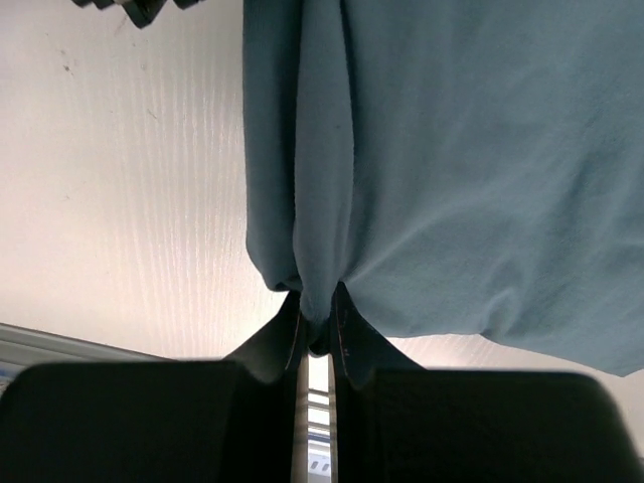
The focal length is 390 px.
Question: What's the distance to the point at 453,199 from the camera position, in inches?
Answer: I'd estimate 7.6 inches.

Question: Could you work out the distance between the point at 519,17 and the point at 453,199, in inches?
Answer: About 3.1 inches apart.

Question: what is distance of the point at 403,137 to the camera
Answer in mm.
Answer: 176 millimeters, roughly.

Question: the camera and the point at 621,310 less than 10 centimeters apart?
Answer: no

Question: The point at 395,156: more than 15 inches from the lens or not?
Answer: no

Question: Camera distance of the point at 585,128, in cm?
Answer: Maybe 16.9 centimeters.

